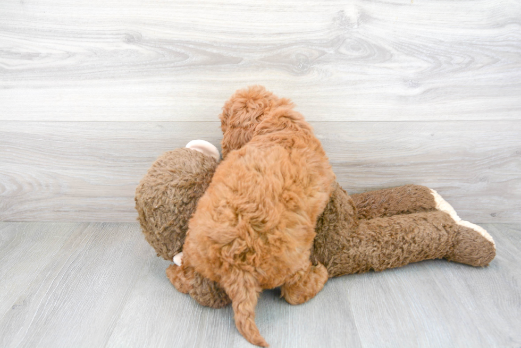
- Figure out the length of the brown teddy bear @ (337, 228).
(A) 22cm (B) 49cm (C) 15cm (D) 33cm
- B
